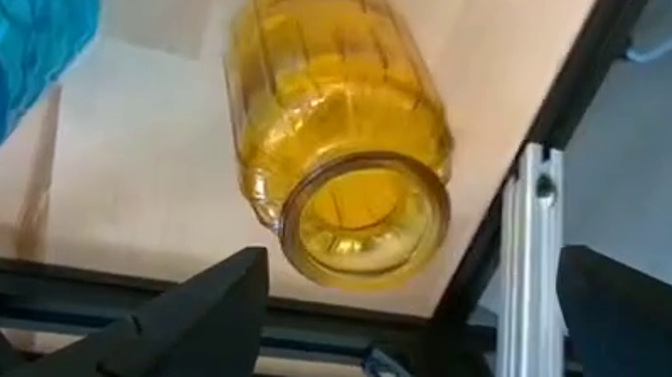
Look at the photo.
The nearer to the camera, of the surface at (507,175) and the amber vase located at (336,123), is the amber vase located at (336,123).
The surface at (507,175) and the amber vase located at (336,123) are 6in apart.
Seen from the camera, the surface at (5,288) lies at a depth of 9in.
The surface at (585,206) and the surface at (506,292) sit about 49in from each other.
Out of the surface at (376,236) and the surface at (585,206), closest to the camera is the surface at (376,236).
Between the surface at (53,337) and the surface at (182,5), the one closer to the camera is the surface at (182,5).
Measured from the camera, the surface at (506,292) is 9in away.
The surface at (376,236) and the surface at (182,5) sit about 5in from each other.
